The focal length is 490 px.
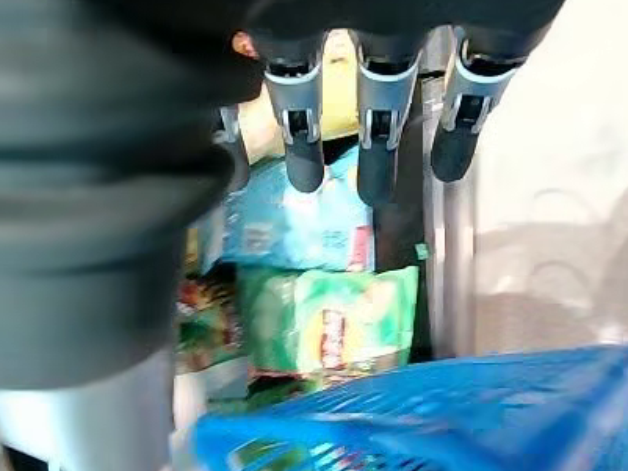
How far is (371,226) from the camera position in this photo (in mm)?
652

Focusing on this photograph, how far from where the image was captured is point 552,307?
65.3cm

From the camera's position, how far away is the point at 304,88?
0.538 feet

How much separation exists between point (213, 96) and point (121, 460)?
0.05 m

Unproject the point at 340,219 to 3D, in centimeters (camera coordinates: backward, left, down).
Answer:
(-64.2, -3.4, -1.9)

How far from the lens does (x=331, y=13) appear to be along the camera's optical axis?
81 millimetres

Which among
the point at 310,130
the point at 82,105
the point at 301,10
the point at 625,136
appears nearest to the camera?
the point at 82,105

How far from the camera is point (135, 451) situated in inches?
2.72

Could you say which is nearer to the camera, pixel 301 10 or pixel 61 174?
pixel 61 174

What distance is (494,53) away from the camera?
0.13 m

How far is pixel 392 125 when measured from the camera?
178 mm

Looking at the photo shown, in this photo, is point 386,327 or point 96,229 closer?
point 96,229

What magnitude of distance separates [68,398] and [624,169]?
703 millimetres

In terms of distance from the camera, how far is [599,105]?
0.65 m

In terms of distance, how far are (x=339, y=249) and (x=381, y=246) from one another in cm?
5.6

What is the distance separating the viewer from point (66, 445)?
6.4 cm

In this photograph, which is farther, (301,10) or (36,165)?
(301,10)

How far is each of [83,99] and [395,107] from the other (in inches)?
5.16

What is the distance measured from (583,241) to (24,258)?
69.6cm

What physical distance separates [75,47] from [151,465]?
0.06 m

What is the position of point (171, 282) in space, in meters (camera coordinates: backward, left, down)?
(-0.065, 0.019, 0.006)

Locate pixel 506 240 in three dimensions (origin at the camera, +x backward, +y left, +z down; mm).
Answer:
(-666, -253, 8)

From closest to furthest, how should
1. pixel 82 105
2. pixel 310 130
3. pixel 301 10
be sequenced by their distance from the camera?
1. pixel 82 105
2. pixel 301 10
3. pixel 310 130
